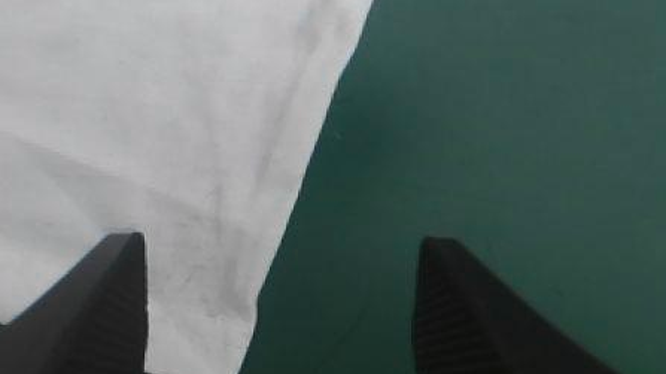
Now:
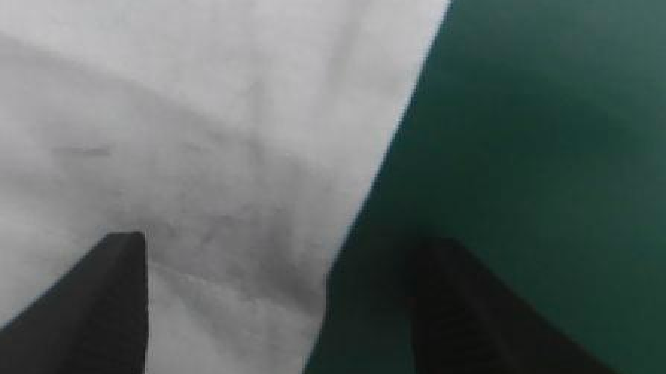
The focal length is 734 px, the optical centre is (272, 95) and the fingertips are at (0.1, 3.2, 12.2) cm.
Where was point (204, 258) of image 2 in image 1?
[186, 292]
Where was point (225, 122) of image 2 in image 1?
[200, 209]
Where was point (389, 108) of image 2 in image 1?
[288, 198]
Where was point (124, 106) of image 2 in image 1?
[145, 202]
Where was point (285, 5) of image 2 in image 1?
[234, 145]
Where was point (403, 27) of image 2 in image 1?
[293, 155]
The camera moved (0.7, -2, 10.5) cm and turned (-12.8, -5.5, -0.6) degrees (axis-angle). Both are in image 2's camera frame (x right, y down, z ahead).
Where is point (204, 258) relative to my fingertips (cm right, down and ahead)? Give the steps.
Match in image 1: (186, 292)
Lens distortion: small
Corrected for the turn = (186, 292) rotated by (12.8, 5.5, 0.6) degrees = (258, 122)
Shift in y = 122 - 258 = -136 px
Pixels from centre = 122 - 95 = 27 px
Depth = (focal length · move down - pixels from centre · move ahead) / shift = (734 · (-2) - 27 · 10.5) / (-136) = (-1468 - 283.5) / (-136) = -1751.5 / (-136) = 12.9 cm
Right of the camera = (x - centre x) · depth / focal length = (204 - 272) · 12.9 / 734 = -1.2 cm
Down from the camera = (y - centre y) · depth / focal length = (258 - 95) · 12.9 / 734 = 2.9 cm
Offset = (right, down, depth) - fingertips = (-1.2, 2.9, 12.9) - (0.1, 3.2, 12.2) = (-1.3, -0.3, 0.7) cm
Would the fingertips close on that exact spot? maybe
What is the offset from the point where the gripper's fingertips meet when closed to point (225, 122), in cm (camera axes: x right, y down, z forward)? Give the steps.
Match in image 1: (200, 209)
Lens distortion: small
Corrected for the turn = (200, 209) rotated by (12.8, 5.5, 0.6) degrees = (271, 43)
Shift in y = 43 - 122 = -79 px
Pixels from centre = 43 - 95 = -52 px
Depth = (focal length · move down - pixels from centre · move ahead) / shift = (734 · (-2) - (-52) · 10.5) / (-79) = (-1468 - (-546)) / (-79) = -922 / (-79) = 11.7 cm
Right of the camera = (x - centre x) · depth / focal length = (225 - 272) · 11.7 / 734 = -0.7 cm
Down from the camera = (y - centre y) · depth / focal length = (122 - 95) · 11.7 / 734 = 0.4 cm
Offset = (right, down, depth) - fingertips = (-0.7, 0.4, 11.7) - (0.1, 3.2, 12.2) = (-0.8, -2.8, -0.5) cm
Would the fingertips close on that exact spot? no
